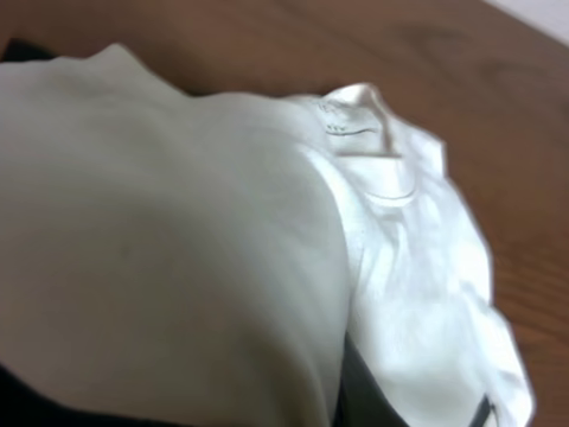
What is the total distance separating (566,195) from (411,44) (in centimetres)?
20.1

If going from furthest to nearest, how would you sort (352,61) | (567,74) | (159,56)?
(567,74)
(352,61)
(159,56)

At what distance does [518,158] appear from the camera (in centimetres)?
33.1

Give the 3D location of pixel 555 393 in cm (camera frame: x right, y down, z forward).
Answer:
(19.7, 13.1, 26.5)

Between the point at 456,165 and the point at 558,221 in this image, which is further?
the point at 558,221

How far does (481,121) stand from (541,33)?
193 mm

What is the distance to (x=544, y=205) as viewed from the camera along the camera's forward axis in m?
0.325

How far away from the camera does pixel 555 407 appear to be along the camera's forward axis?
0.261m

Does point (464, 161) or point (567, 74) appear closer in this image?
point (464, 161)

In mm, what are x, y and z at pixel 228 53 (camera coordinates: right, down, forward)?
(-36, -103, 252)

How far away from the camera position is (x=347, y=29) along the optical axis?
300 millimetres

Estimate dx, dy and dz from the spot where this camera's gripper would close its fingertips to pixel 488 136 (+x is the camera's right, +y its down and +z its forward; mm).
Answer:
(174, -101, 229)

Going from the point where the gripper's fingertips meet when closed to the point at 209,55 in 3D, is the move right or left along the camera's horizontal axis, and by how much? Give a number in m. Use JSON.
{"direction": "left", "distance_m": 0.053}

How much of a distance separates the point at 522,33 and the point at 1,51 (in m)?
0.462

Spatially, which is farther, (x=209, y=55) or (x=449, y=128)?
(x=449, y=128)

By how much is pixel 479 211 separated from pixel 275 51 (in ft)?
0.640

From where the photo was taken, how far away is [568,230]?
326 millimetres

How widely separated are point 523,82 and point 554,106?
0.045 m

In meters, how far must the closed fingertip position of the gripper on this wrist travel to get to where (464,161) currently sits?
0.262

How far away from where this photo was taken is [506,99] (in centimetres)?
35.2

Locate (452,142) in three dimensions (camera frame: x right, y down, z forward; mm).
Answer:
(137, -57, 304)

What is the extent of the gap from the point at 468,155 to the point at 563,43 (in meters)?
0.264

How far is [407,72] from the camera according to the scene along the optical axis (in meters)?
0.310

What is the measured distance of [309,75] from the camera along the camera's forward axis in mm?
272

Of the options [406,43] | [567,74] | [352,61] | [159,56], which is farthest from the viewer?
[567,74]

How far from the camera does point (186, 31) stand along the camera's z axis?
246 mm
